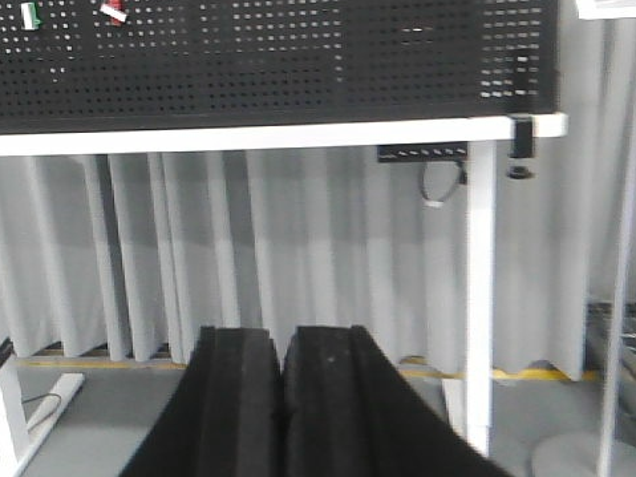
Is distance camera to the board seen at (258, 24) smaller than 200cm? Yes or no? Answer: yes
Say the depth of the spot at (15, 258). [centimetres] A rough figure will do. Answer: 187
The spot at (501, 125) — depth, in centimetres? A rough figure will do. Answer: 93
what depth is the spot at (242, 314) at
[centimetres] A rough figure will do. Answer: 187
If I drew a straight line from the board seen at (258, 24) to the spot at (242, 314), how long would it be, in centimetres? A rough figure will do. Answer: 109
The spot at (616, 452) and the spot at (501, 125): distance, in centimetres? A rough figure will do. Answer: 94
